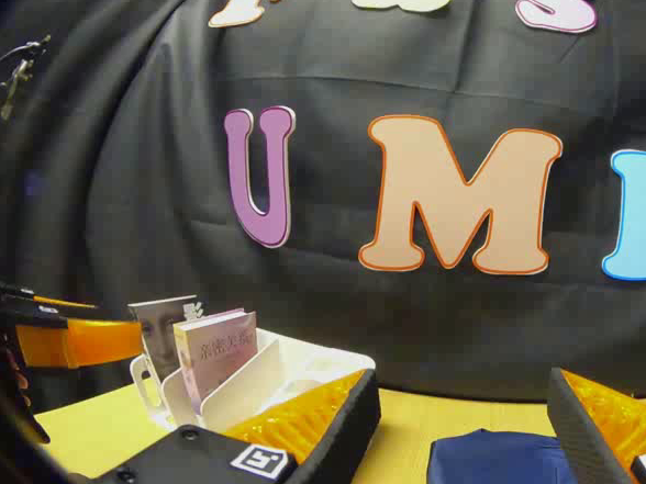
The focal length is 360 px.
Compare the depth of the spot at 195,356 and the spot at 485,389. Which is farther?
the spot at 485,389
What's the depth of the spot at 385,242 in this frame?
roughly 60.6 centimetres
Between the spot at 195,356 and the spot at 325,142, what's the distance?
roughly 47.4 centimetres
